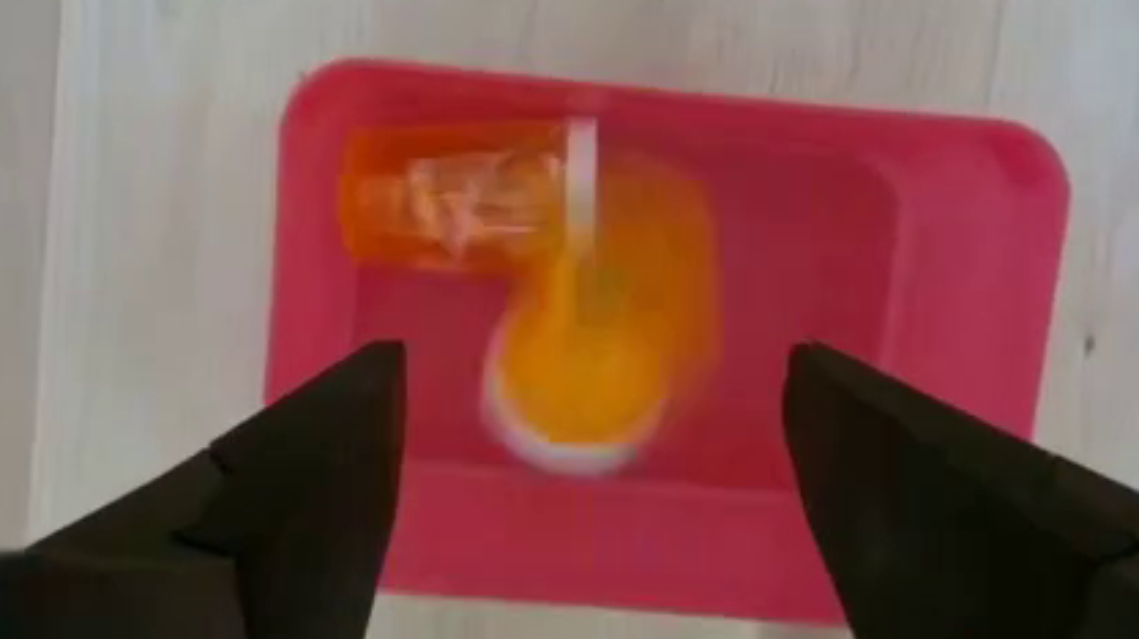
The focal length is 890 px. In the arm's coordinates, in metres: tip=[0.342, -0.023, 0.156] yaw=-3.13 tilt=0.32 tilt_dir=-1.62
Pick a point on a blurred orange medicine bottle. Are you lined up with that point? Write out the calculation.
Blurred orange medicine bottle: at (602, 323)
Going straight down, the gripper lands at: (539, 297)
Error right in the picture ≈ 0.020 m
Error up in the picture ≈ -0.009 m
Picture right, in the arm's axes = (cos(yaw), sin(yaw)) = (cos(-3.13), sin(-3.13)) = (-1.000, -0.012)
Picture up, in the arm's axes = (-sin(yaw), cos(yaw)) = (0.012, -1.000)
Move = error right * picture right + error up * picture up = 0.020 * (-1.000, -0.012) + (-0.009) * (0.012, -1.000) = (-0.020, 0.009) m
Target = tip + move = (0.342, -0.023) + (-0.020, 0.009) = (0.322, -0.014) m
Length of the move = sqrt((-0.020)^2 + 0.009^2) = 0.022 m
Lined up (within 0.02 m)? 0.022 >= 0.02, so no
